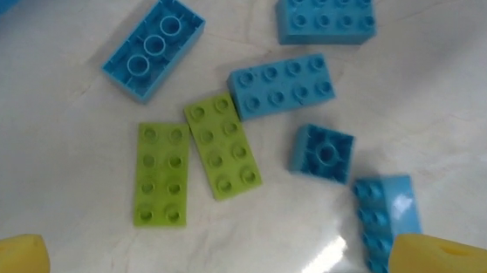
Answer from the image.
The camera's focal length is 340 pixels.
### Between the blue brick at [171, 28] and the small blue lego at [322, 153], which object is the closer one to the gripper's fingertips? Return JSON.
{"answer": "small blue lego"}

### In this photo, with respect to the small blue lego at [322, 153], does the lime brick at [217, 131] appear left or right? Return JSON.
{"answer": "left"}

### Is the blue brick at [171, 28] down or up from the lime brick at [217, 131], going by the image? Return JSON.
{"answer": "up"}

### Would moving the gripper ahead by 3in carry its fingertips past the lime brick at [217, 131]? Return JSON.
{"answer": false}

